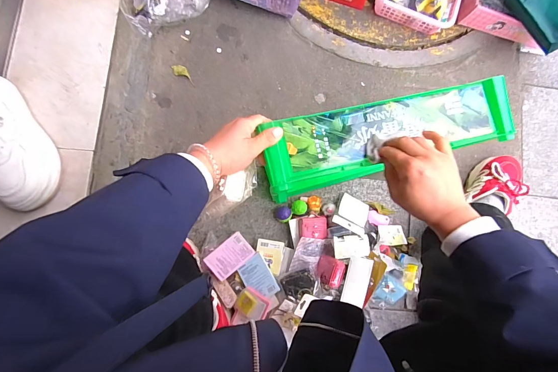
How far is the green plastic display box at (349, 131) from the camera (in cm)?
46.2
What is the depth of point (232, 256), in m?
0.645
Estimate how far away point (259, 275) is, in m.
0.644
